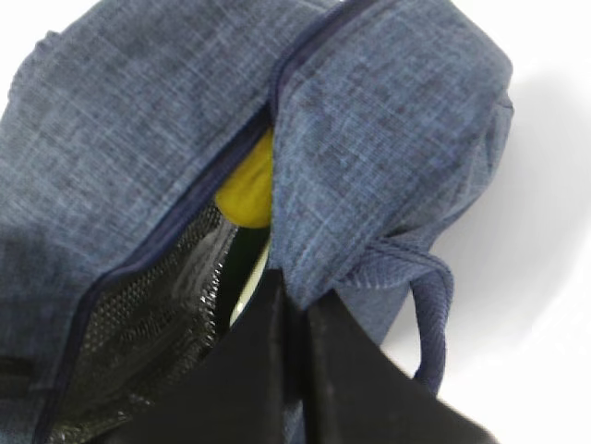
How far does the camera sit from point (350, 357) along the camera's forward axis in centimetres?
7.8

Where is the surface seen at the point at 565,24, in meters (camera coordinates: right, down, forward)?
(0.144, -0.097, 0.245)

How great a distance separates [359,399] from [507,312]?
23.4 cm

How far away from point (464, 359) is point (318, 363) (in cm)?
23.6

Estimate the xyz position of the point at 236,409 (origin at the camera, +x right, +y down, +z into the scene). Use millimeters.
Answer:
(-8, 28, 62)

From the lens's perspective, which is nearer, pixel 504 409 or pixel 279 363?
pixel 279 363

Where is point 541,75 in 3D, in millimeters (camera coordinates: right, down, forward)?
(134, -71, 252)

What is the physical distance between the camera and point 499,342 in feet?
0.884

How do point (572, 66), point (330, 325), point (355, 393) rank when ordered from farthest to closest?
point (572, 66) > point (330, 325) > point (355, 393)

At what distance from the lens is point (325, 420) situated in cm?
6.0

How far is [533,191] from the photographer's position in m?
0.256

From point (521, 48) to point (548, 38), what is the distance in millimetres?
14

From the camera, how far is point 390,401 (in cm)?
6.4

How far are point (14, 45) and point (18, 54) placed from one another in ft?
0.043

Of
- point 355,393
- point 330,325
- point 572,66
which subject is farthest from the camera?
point 572,66

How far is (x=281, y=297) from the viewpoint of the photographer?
0.100 metres

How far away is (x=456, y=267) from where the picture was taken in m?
0.280

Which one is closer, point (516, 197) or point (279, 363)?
point (279, 363)

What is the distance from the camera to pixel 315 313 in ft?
0.306

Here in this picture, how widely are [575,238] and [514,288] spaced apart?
43 mm

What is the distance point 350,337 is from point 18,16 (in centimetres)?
57.7

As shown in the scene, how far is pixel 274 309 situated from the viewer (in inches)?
3.70
